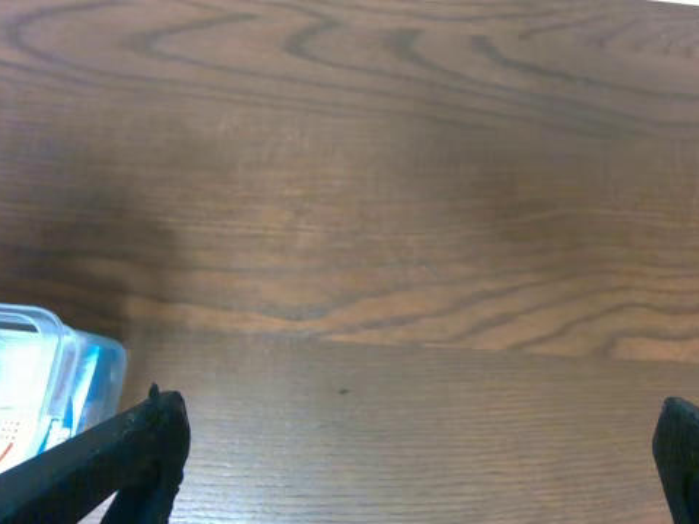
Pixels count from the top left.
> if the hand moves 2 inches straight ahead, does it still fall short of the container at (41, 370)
yes
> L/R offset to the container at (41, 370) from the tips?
left by 23.2 centimeters
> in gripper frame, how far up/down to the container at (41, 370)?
down by 10.8 centimeters
